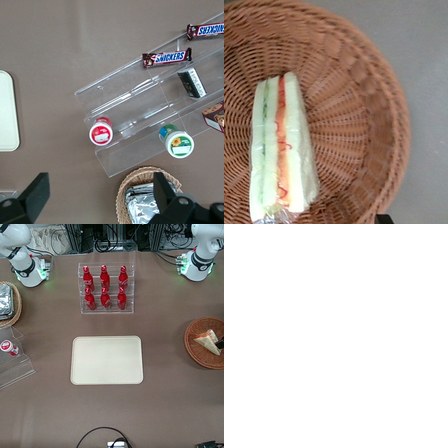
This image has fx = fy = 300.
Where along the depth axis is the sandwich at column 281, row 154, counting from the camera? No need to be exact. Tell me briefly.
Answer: 27 cm.
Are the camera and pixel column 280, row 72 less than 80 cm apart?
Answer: Yes.
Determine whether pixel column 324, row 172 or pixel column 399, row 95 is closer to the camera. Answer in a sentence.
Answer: Pixel column 399, row 95 is the nearer one.
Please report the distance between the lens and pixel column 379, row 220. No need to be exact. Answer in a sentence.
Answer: It's about 14 cm away.
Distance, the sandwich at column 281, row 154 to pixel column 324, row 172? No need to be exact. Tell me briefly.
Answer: Estimated: 10 cm.
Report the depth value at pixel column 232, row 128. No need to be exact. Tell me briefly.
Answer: About 35 cm from the camera.
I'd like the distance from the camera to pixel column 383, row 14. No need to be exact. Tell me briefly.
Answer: 33 cm.
